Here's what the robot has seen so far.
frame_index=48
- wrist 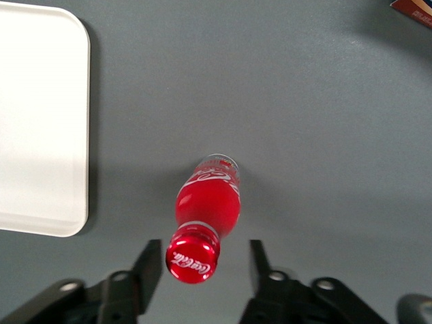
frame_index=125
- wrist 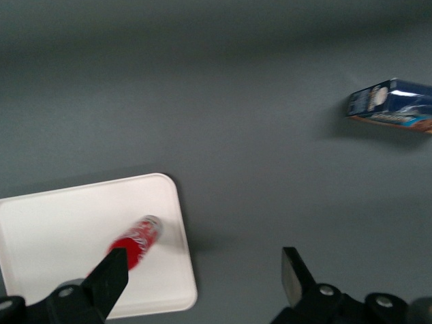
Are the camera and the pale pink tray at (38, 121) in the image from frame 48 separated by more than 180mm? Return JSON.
{"value": true}
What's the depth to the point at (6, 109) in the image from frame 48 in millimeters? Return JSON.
{"value_mm": 316}
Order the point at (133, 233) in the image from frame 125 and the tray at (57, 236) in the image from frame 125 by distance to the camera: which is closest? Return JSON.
{"value": "point at (133, 233) in the image from frame 125"}
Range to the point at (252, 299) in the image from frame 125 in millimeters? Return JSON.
{"value_mm": 497}
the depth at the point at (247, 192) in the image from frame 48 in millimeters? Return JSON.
{"value_mm": 320}
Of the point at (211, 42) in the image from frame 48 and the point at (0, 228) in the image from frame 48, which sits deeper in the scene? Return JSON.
{"value": "point at (0, 228) in the image from frame 48"}
